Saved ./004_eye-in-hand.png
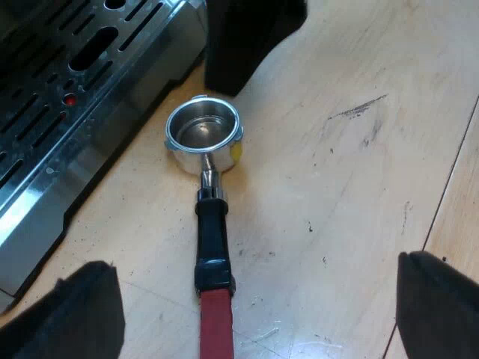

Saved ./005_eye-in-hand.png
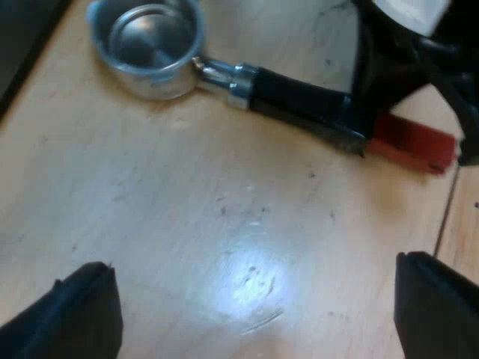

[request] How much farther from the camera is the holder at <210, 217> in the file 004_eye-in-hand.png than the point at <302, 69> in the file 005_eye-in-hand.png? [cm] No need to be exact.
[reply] 5 cm
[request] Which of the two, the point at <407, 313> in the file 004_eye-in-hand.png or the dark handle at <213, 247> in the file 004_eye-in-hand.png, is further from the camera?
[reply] the dark handle at <213, 247> in the file 004_eye-in-hand.png
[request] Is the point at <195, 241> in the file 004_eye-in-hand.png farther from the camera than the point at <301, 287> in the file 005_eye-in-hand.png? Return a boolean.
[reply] true
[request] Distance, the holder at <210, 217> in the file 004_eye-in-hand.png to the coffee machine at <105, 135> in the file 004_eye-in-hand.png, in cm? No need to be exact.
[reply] 10 cm
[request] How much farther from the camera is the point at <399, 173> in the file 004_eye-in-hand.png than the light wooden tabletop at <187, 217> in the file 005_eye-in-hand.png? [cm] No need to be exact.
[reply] 13 cm
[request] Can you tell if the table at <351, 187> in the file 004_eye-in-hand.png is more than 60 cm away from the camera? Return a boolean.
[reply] false
